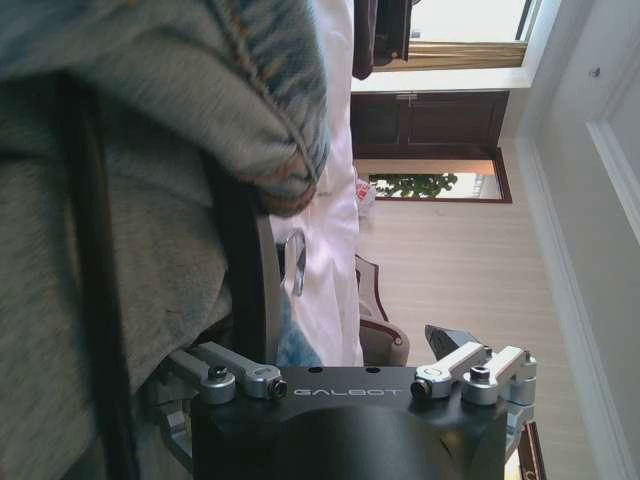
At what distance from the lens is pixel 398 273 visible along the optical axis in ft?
13.127

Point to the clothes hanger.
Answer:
(243,260)

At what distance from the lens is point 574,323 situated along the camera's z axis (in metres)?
3.489

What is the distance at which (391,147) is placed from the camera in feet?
16.289

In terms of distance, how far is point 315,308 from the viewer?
437 mm

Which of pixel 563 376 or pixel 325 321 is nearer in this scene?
pixel 325 321

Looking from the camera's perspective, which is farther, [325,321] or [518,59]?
[518,59]

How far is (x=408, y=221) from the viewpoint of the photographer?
4.380 m

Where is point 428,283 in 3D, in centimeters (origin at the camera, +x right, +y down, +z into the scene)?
(112.6, 40.5, 390.0)

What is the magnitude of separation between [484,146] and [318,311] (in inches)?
197.86

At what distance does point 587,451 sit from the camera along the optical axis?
292.8 centimetres

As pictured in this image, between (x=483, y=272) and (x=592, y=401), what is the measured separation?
1368 mm

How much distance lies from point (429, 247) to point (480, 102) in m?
1.818

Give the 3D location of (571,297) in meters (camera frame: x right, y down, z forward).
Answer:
(2.391, 0.511, 3.625)

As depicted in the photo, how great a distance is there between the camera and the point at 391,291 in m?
3.893

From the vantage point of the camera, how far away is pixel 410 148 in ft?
16.135

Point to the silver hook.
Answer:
(296, 262)

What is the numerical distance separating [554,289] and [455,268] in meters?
0.915
